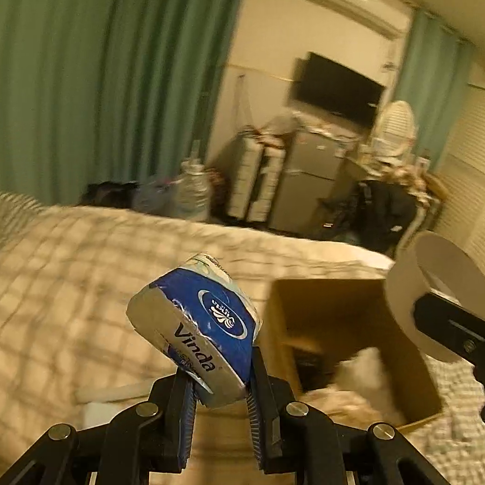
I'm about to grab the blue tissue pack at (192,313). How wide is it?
4.7 centimetres.

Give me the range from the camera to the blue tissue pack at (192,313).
9.4 centimetres.

